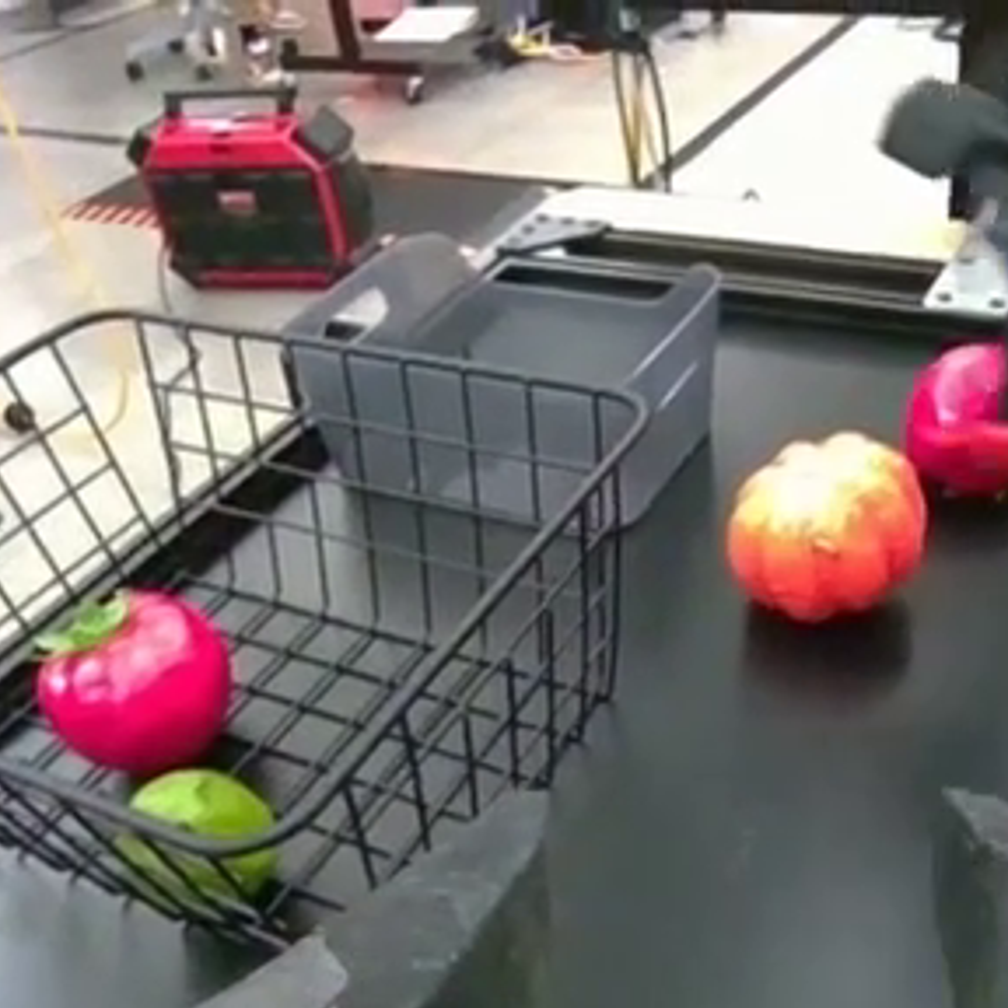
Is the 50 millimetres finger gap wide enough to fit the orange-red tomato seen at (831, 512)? no
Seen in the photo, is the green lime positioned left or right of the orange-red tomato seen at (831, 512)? left
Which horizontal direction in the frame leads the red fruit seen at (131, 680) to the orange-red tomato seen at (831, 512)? right
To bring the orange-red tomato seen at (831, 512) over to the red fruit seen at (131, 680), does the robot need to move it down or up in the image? down
